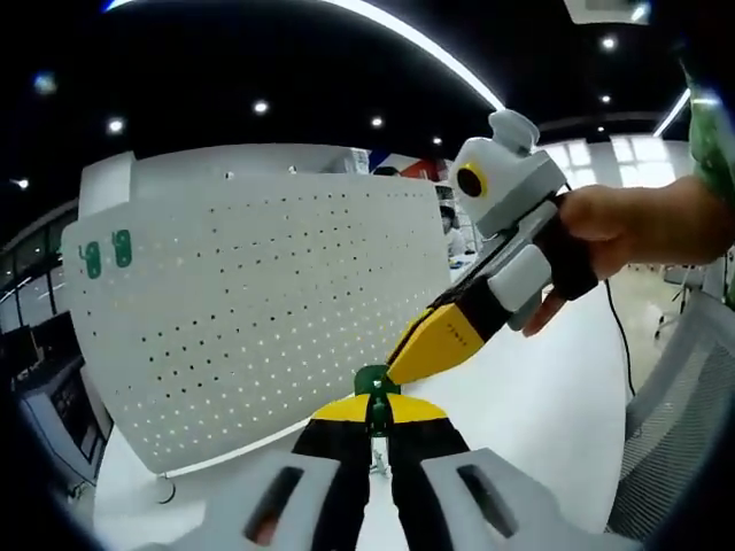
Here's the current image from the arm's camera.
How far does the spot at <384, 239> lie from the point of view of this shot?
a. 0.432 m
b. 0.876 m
a
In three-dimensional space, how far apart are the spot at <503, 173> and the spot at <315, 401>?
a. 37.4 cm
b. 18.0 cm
a
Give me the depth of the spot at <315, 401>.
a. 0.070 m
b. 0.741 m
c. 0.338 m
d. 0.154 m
c
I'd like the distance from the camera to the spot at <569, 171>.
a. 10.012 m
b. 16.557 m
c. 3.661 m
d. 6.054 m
c
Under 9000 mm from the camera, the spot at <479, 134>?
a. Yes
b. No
a
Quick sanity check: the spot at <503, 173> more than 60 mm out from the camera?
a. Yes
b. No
a
